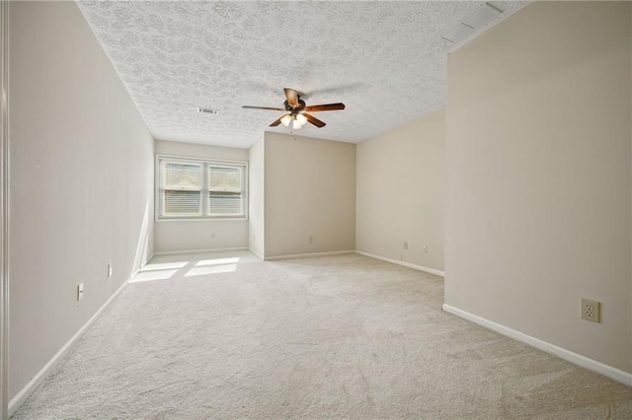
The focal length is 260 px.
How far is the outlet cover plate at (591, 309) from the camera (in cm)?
160.7
